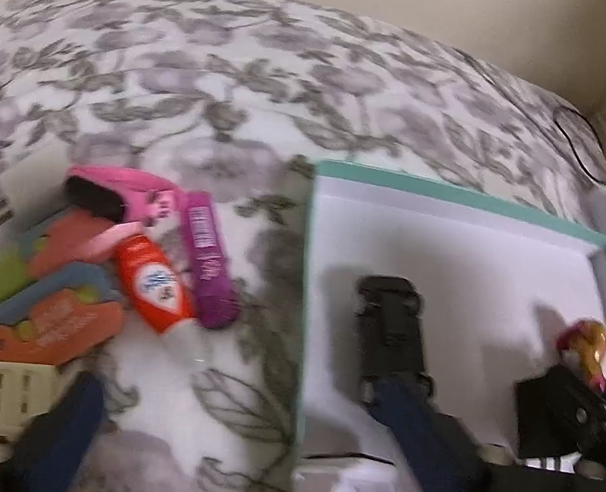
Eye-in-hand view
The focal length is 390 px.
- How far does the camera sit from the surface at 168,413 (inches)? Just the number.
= 6.4
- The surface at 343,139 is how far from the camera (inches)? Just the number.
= 10.6
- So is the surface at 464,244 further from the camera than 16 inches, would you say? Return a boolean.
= False
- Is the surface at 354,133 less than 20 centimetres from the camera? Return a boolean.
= False
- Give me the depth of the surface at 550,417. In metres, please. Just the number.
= 0.168
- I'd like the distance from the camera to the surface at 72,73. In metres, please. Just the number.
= 0.266
